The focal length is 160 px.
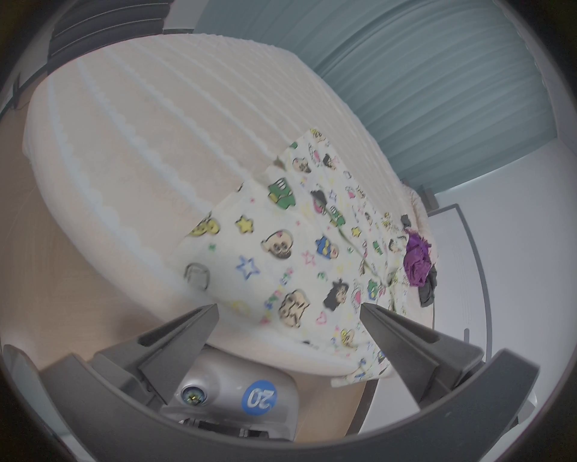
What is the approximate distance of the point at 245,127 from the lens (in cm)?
23.2

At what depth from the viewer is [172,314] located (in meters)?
0.112

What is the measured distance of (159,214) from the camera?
0.126 metres

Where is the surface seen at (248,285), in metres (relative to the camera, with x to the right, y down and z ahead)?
(-0.043, 0.059, 0.161)

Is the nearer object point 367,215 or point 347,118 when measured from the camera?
point 367,215

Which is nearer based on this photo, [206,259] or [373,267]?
[206,259]

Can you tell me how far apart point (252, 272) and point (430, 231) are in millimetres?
1341

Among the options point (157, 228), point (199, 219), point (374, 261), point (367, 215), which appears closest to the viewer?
point (157, 228)

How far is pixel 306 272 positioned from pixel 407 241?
1.677 ft

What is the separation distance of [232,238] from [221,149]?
0.128m

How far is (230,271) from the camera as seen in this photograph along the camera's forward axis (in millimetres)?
154

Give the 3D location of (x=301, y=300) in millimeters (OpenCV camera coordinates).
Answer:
(18, 92, 194)

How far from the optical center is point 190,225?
0.143 metres

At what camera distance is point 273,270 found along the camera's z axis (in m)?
0.182

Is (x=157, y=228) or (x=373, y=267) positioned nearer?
(x=157, y=228)

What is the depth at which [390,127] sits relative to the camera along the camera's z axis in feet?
3.643

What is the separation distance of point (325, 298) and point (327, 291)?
0.011 m

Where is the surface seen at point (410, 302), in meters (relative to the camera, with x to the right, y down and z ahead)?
(0.509, 0.299, 0.508)

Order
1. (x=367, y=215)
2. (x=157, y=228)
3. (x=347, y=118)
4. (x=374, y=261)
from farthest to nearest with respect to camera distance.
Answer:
(x=347, y=118), (x=367, y=215), (x=374, y=261), (x=157, y=228)

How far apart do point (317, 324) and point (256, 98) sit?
453 millimetres

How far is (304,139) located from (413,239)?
1.998ft

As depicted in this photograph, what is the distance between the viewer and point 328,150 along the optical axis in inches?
15.25

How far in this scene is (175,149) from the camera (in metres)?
0.150
